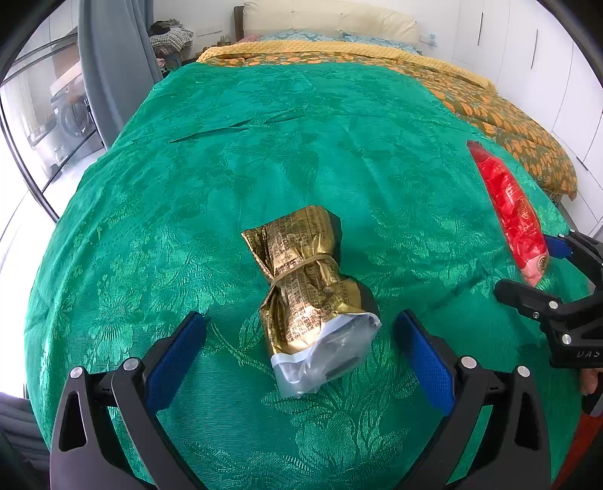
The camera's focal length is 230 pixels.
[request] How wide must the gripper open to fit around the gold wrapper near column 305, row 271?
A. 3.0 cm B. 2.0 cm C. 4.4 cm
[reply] C. 4.4 cm
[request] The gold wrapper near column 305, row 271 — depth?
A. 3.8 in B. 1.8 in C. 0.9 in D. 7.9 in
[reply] A. 3.8 in
